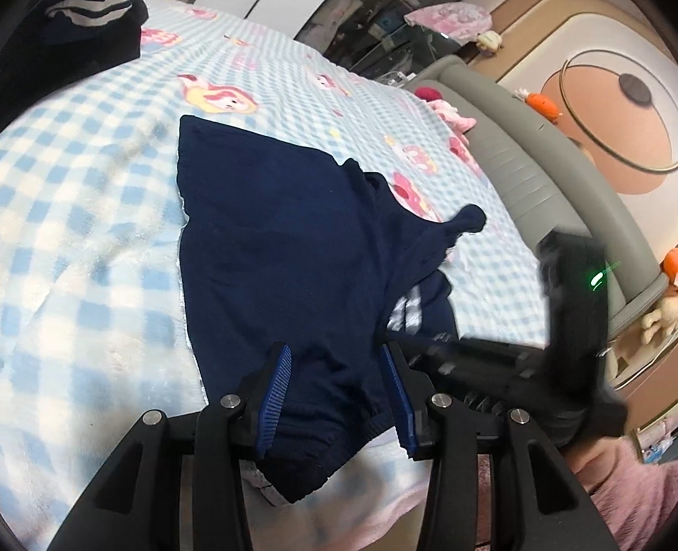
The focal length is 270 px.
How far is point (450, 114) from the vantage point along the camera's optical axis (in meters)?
0.836

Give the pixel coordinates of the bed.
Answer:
(84, 233)

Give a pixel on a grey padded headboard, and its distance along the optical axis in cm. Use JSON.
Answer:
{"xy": [537, 181], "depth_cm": 76.3}

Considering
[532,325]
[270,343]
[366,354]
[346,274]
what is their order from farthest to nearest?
[532,325] → [346,274] → [366,354] → [270,343]

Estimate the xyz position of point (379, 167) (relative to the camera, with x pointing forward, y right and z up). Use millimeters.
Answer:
(430, 69, 184)

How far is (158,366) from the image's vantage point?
79mm

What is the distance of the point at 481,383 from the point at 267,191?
0.573 feet

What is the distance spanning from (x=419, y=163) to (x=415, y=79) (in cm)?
103.8

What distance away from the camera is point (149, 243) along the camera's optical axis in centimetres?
10.9

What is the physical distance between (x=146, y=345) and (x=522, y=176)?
1.113 m

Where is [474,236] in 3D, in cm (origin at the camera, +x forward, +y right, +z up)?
(47.0, 25.9, 7.4)

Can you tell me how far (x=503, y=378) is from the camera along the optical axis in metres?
0.097

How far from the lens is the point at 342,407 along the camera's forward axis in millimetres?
128

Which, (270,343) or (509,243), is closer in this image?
(270,343)

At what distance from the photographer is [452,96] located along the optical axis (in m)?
1.057

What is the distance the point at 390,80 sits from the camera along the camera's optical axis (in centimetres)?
127.4

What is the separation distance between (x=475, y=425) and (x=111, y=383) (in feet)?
0.378

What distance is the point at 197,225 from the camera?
0.134 m

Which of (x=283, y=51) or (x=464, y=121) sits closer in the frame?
(x=283, y=51)
